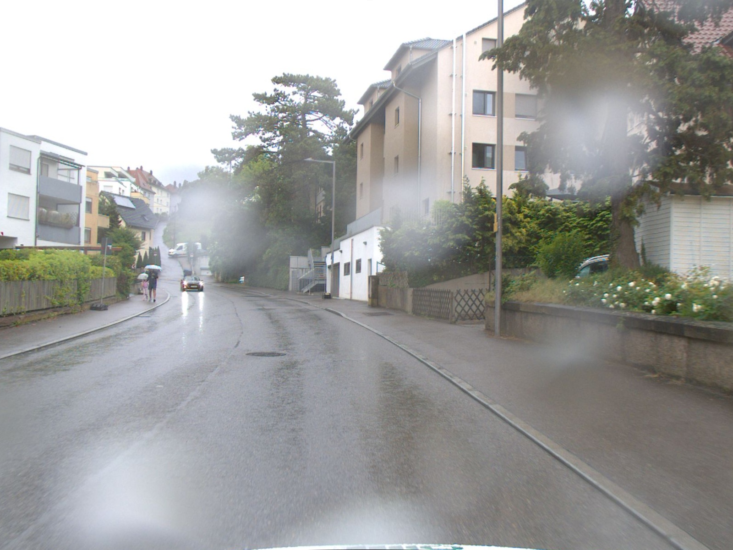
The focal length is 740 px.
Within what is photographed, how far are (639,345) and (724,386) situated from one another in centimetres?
223

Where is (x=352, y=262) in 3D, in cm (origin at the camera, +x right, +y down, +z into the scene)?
(-78, -70, 4277)

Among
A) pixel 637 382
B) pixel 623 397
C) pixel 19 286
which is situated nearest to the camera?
pixel 623 397

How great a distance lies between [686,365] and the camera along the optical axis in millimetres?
9727

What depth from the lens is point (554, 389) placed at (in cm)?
953

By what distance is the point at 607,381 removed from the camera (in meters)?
9.94

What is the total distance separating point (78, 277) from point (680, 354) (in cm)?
2151

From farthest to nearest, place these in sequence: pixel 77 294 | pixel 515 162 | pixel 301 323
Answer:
pixel 515 162, pixel 77 294, pixel 301 323

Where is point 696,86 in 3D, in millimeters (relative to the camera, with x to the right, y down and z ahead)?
(6349, -3447, 14206)

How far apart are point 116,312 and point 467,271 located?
535 inches

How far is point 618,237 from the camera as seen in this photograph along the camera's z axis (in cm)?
1620

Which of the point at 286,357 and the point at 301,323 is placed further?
the point at 301,323

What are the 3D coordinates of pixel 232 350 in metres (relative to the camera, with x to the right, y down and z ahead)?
(-2.80, 1.50, 15.40)

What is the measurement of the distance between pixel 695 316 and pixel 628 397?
6.13 feet

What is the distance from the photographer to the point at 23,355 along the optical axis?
13975 mm

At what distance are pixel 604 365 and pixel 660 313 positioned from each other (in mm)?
1430

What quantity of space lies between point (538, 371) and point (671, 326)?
2.21m

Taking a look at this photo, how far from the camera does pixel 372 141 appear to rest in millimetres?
51994

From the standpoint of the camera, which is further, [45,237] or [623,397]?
[45,237]

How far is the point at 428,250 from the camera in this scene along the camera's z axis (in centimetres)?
2720

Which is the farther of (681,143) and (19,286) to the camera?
(19,286)

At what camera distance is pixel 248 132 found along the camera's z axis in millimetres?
67230

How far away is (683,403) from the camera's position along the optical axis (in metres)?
8.32
